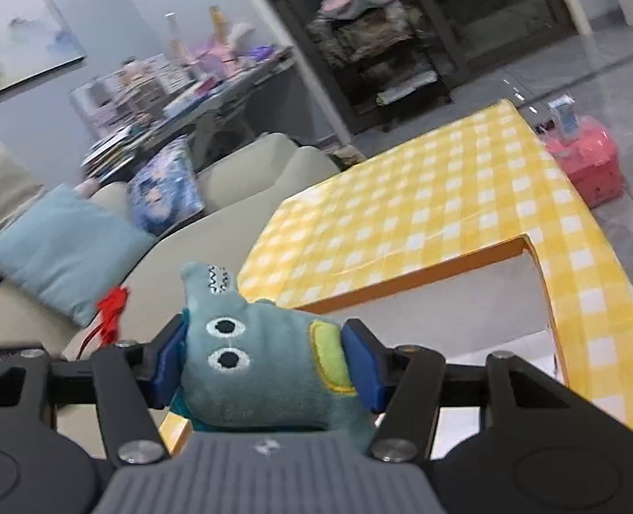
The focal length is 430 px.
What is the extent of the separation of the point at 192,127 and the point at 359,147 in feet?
3.56

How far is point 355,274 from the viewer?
61.9 centimetres

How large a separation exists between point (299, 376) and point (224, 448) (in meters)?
0.07

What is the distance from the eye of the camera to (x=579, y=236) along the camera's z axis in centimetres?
41.9

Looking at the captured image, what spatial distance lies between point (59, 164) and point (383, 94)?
1828 mm

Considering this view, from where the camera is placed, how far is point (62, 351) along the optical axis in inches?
41.56

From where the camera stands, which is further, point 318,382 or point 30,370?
point 318,382

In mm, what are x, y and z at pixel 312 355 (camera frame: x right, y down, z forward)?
(-1, 31, 132)

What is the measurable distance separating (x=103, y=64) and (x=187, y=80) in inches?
18.73

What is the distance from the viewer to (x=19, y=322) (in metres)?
1.01

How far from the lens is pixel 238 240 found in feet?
3.29

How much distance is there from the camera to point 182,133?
61.98 inches

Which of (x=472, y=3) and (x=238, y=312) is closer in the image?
(x=238, y=312)

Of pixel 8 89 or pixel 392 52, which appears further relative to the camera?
pixel 392 52

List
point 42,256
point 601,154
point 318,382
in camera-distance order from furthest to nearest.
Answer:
point 42,256
point 601,154
point 318,382

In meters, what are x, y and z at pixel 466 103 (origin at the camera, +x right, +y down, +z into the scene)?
(0.818, -0.794, 2.101)

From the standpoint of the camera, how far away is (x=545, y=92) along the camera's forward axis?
168.2cm

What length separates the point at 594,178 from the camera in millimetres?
932

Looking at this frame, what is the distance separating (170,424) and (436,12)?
8.131 ft

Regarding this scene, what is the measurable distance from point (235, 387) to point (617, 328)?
1.137ft

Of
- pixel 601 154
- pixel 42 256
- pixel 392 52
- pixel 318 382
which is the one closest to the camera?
pixel 318 382

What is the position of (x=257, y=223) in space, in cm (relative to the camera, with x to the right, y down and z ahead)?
(-14.5, -8.3, 105.3)

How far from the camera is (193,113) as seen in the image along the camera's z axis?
1478 millimetres
